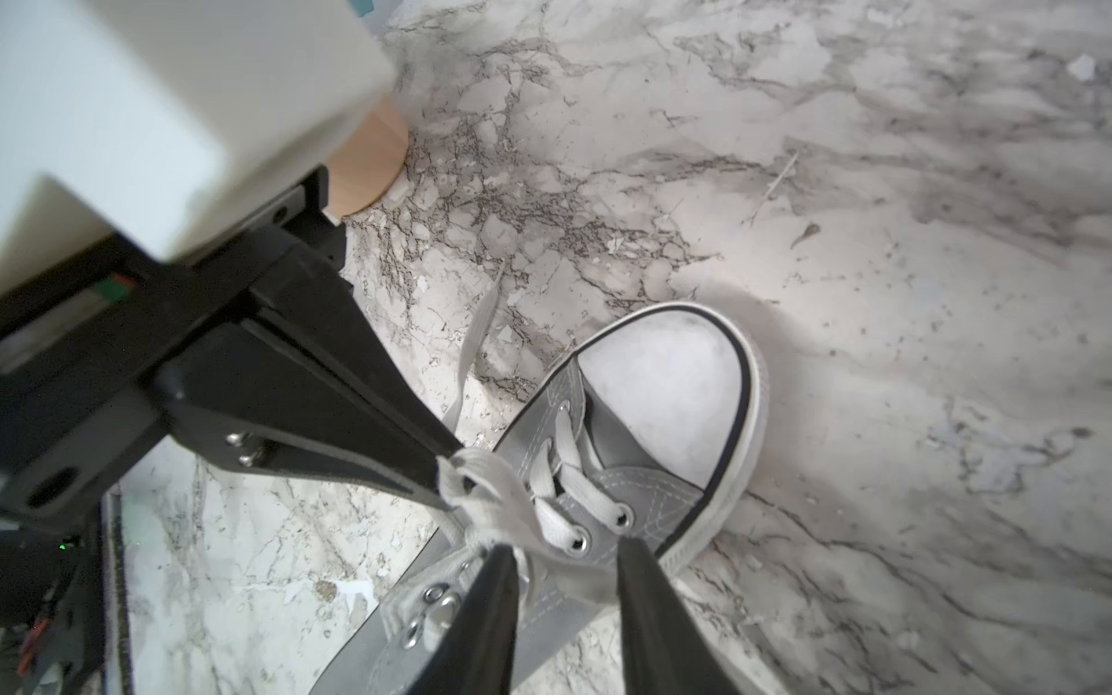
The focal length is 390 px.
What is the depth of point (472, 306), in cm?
25.2
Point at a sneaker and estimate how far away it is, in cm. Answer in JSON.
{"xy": [627, 452], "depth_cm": 13.7}
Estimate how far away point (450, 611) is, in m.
0.129
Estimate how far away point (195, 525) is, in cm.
28.7
